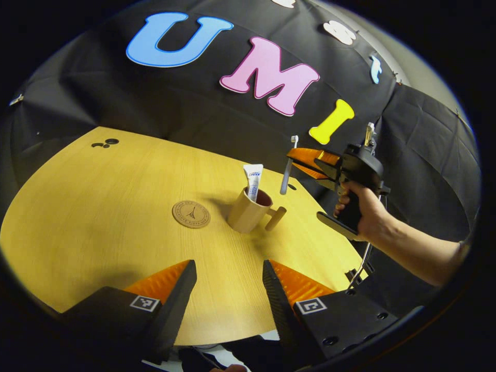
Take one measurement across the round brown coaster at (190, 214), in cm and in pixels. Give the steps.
Actual span ~ 8.9 cm
Edge pixels: (172, 214), (210, 214)
Apparent span = 210 - 172 = 38 px
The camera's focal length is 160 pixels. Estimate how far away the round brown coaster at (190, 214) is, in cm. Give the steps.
Depth = focal length * actual span / apparent span = 160 * 8.9 / 38 = 37.5 cm
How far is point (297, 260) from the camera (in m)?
0.38
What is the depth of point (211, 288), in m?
0.23
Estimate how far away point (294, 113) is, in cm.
60.8
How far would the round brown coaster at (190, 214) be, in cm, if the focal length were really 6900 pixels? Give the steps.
Depth = focal length * actual span / apparent span = 6900 * 8.9 / 38 = 1616.1 cm
